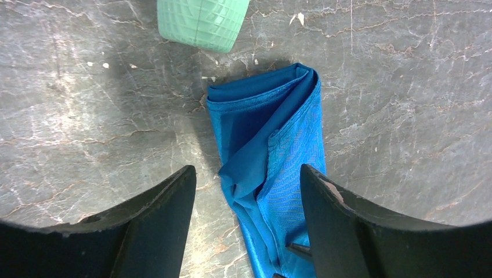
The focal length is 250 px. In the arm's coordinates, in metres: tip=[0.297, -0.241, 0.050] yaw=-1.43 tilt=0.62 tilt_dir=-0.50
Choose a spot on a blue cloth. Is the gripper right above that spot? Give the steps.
Blue cloth: at (263, 106)
Where the gripper would land: (238, 161)
Offset right in the image ≈ 0.022 m
Offset up in the image ≈ 0.031 m
Image right, in the arm's axes = (cos(yaw), sin(yaw)) = (cos(-1.43), sin(-1.43)) = (0.140, -0.990)
Image up, in the arm's axes = (-sin(yaw), cos(yaw)) = (0.990, 0.140)
Move = offset right · image right + offset up · image up = 0.022 · (0.140, -0.990) + 0.031 · (0.990, 0.140) = (0.034, -0.017) m
New position = tip + move = (0.297, -0.241) + (0.034, -0.017) = (0.331, -0.258) m
Distance to move = √(0.034² + (-0.017)²) = 0.038 m
Lined up (within 0.02 m)? 0.038 ≥ 0.02, so no
